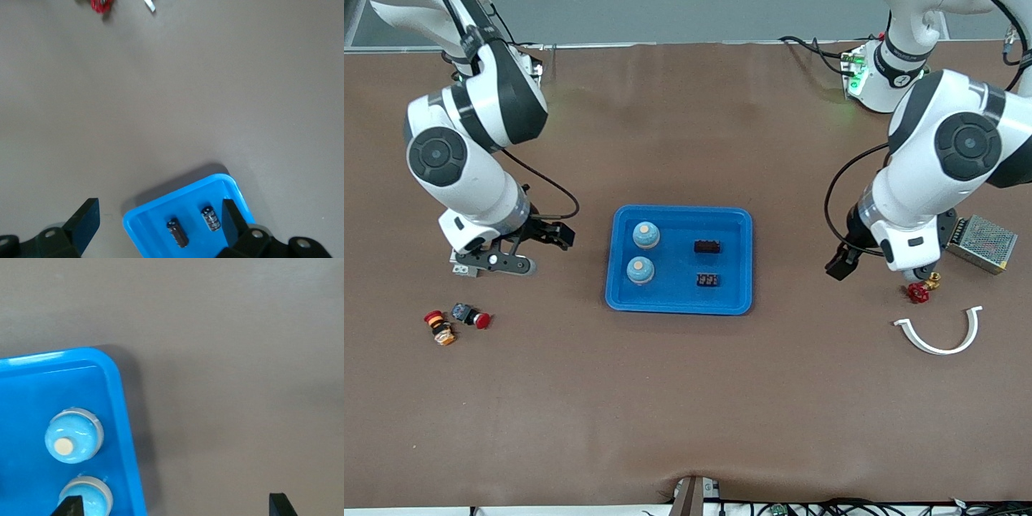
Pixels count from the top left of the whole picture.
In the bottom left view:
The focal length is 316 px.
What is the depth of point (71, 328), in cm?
35.7
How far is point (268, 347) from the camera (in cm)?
35.7
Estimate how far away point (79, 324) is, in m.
0.356
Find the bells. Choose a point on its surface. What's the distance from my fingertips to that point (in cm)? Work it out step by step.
Where the fingertips would meet: pixel (176, 500), depth: about 16.4 cm
Bells: pixel (73, 436), depth: about 34.6 cm
Forward = object depth - fingertip depth = 34.6 - 16.4 = 18.2 cm
Right of the fingertips: about -12.5 cm
Down from the fingertips: about -0.3 cm
Total distance = sqrt(forward^2 + right^2 + down^2) = sqrt(18.2^2 + (-12.5)^2 + (-0.3)^2) = 22.1 cm
